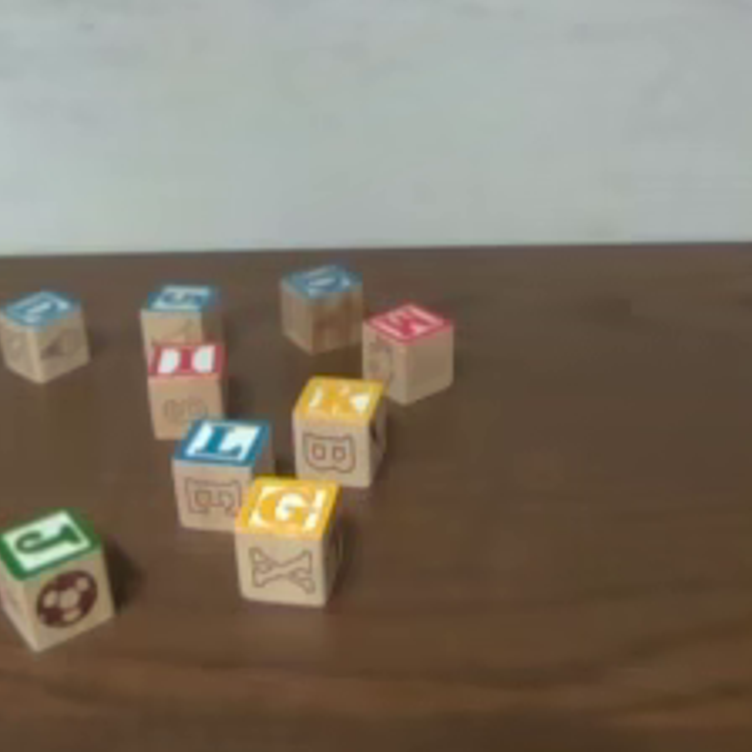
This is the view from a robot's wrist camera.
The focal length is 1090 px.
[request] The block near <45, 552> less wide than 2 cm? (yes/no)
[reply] No.
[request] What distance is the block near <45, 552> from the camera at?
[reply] 34.9 cm.
